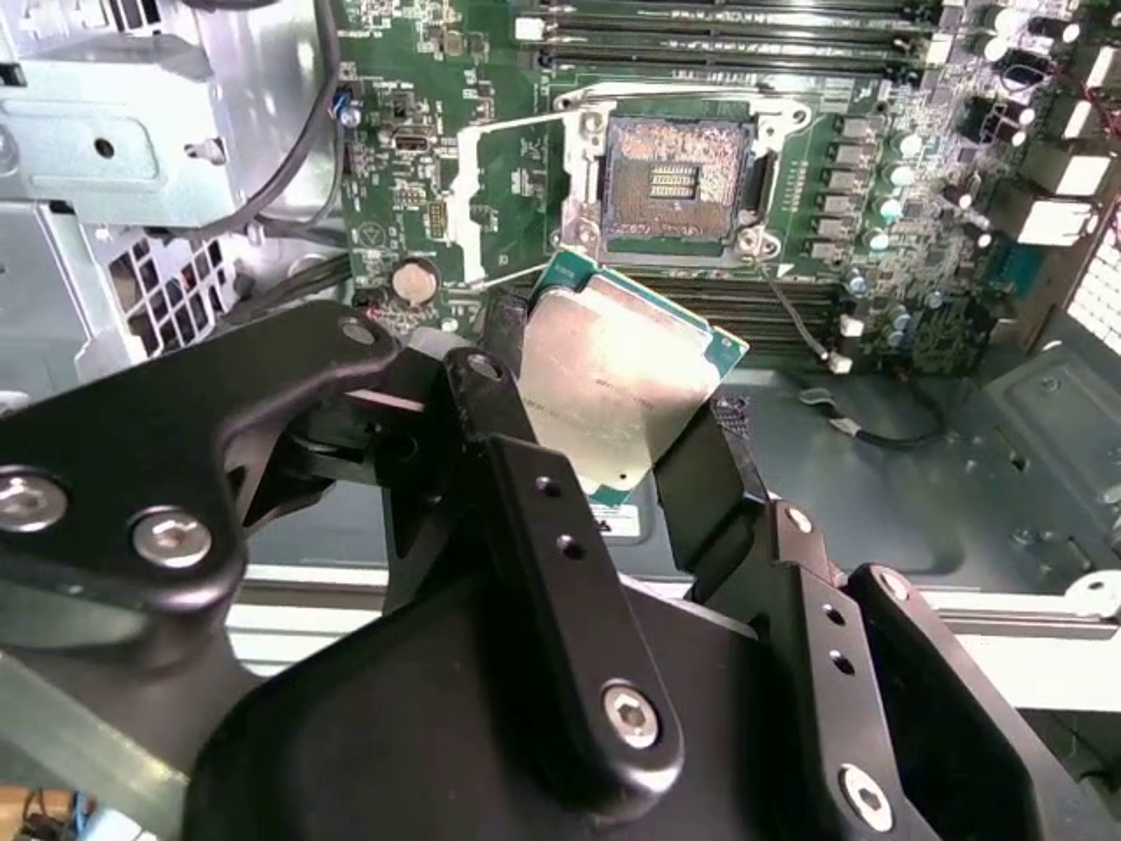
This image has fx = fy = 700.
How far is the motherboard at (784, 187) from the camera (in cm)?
27.8
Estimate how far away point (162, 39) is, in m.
0.225
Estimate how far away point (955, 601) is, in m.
0.224
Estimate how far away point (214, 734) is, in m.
0.058
